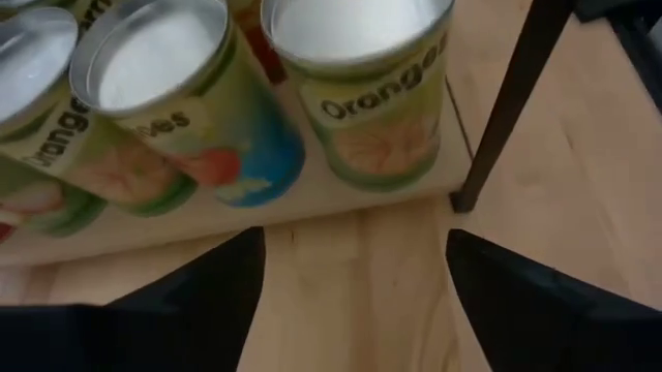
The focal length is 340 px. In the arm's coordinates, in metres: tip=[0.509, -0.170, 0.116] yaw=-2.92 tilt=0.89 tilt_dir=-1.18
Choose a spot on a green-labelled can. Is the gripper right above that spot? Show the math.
Green-labelled can: at (58, 138)
Going straight down, the gripper lands at: (388, 311)
Gap right in the picture ~ -0.125 m
Gap up in the picture ~ 0.050 m
Picture right, in the arm's axes = (cos(yaw), sin(yaw)) = (cos(-2.92), sin(-2.92)) = (-0.976, -0.220)
Picture up, in the arm's axes = (-sin(yaw), cos(yaw)) = (0.220, -0.976)
Move = gap right * picture right + gap up * picture up = -0.125 * (-0.976, -0.220) + 0.050 * (0.220, -0.976) = (0.133, -0.021) m
Target = tip + move = (0.509, -0.170) + (0.133, -0.021) = (0.642, -0.191) m
Length of the move = sqrt(0.133**2 + (-0.021)**2) = 0.135 m
Lined up (within 0.02 m)? 0.135 >= 0.02, so no
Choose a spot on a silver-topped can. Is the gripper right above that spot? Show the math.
Silver-topped can: at (167, 76)
Going straight down, the gripper lands at: (388, 311)
Gap right in the picture ~ -0.069 m
Gap up in the picture ~ 0.063 m
Picture right, in the arm's axes = (cos(yaw), sin(yaw)) = (cos(-2.92), sin(-2.92)) = (-0.976, -0.220)
Picture up, in the arm's axes = (-sin(yaw), cos(yaw)) = (0.220, -0.976)
Move = gap right * picture right + gap up * picture up = -0.069 * (-0.976, -0.220) + 0.063 * (0.220, -0.976) = (0.081, -0.046) m
Target = tip + move = (0.509, -0.170) + (0.081, -0.046) = (0.590, -0.216) m
Length of the move = sqrt(0.081**2 + (-0.046)**2) = 0.093 m
Lined up (within 0.02 m)? 0.093 >= 0.02, so no
